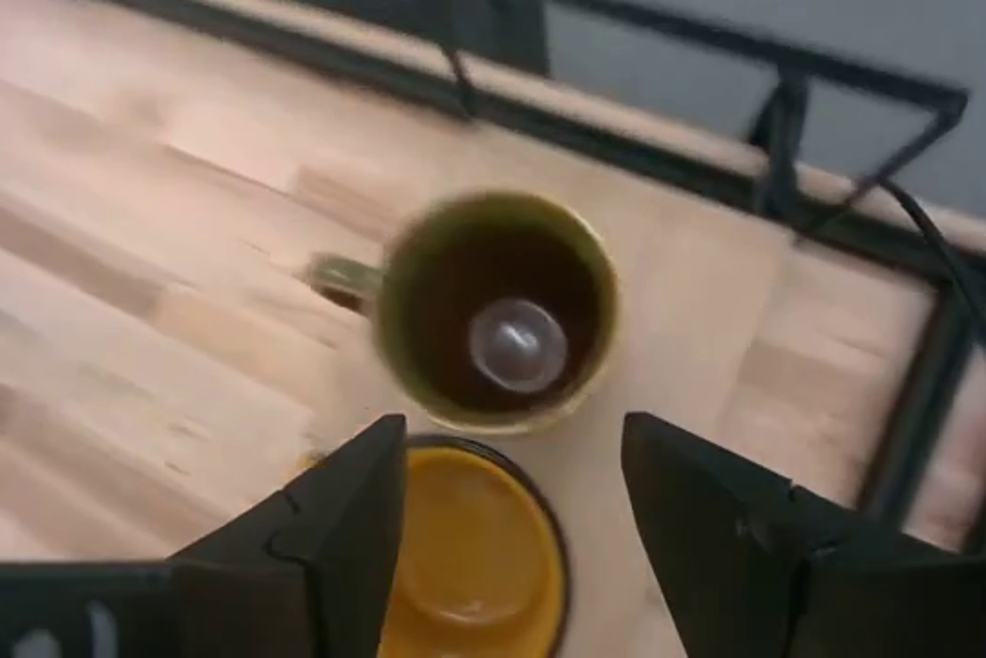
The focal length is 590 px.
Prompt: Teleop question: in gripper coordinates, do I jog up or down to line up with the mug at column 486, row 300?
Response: Go down.

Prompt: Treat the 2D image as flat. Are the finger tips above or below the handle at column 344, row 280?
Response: In the 2D image, the finger tips are below the handle at column 344, row 280.

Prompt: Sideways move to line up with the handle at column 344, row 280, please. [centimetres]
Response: About 8.9 cm to the left, I think.

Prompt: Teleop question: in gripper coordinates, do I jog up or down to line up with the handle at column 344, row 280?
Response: It's down in the gripper's frame.

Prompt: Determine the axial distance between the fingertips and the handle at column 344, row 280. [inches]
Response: Looks like 11.7 in.

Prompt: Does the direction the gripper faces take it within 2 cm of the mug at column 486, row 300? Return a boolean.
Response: False

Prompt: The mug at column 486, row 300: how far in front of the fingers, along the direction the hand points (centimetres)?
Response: 22.5 cm along the approach axis.

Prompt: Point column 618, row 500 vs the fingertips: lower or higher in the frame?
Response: Point column 618, row 500 is lower in the frame.

